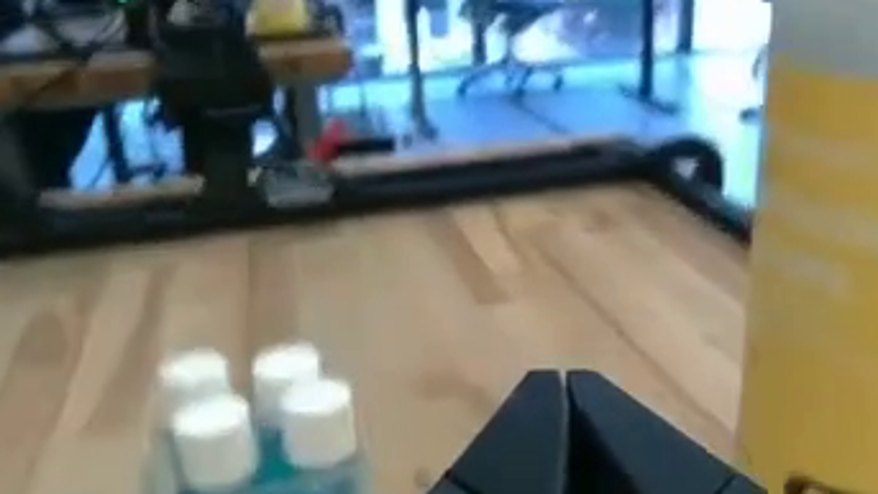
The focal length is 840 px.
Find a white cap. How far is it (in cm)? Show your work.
Pixel: (316, 405)
Endpoints: (313, 379), (322, 466)
Span in the image = sqrt((322 - 313)^2 + (466 - 379)^2) = 87 px
True span: about 2.8 cm
Depth = focal length * true span / span in the image = 840 * 2.8 / 87 = 27.0 cm
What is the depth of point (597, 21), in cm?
455.8
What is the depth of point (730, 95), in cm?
429.5
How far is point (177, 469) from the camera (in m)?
0.257
